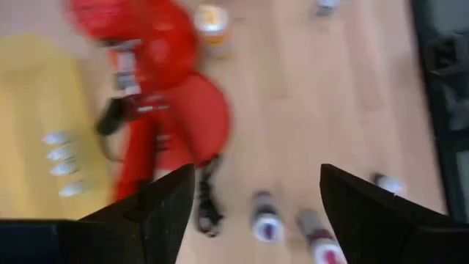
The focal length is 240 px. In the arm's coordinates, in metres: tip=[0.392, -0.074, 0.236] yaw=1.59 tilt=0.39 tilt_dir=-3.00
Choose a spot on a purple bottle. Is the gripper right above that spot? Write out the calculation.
Purple bottle: pixel (267, 219)
Spot straight below the gripper: (253, 153)
Error right in the picture ≈ 0.014 m
Error up in the picture ≈ -0.068 m
Picture right, in the arm's axes = (cos(yaw), sin(yaw)) = (cos(1.59), sin(1.59)) = (-0.019, 1.000)
Picture up, in the arm's axes = (-sin(yaw), cos(yaw)) = (-1.000, -0.019)
Move = error right * picture right + error up * picture up = 0.014 * (-0.019, 1.000) + (-0.068) * (-1.000, -0.019) = (0.068, 0.015) m
Goal = tip + move = (0.392, -0.074) + (0.068, 0.015) = (0.460, -0.059) m
Distance to move = sqrt(0.068^2 + 0.015^2) = 0.070 m
Lined up (within 0.02 m)? 0.070 >= 0.02, so no
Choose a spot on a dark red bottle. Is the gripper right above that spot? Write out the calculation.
Dark red bottle: pixel (321, 248)
Spot straight below the gripper: (253, 153)
Error right in the picture ≈ 0.072 m
Error up in the picture ≈ -0.099 m
Picture right, in the arm's axes = (cos(yaw), sin(yaw)) = (cos(1.59), sin(1.59)) = (-0.019, 1.000)
Picture up, in the arm's axes = (-sin(yaw), cos(yaw)) = (-1.000, -0.019)
Move = error right * picture right + error up * picture up = 0.072 * (-0.019, 1.000) + (-0.099) * (-1.000, -0.019) = (0.098, 0.074) m
Goal = tip + move = (0.392, -0.074) + (0.098, 0.074) = (0.490, 0.000) m
Distance to move = sqrt(0.098^2 + 0.074^2) = 0.123 m
Lined up (within 0.02 m)? 0.123 >= 0.02, so no
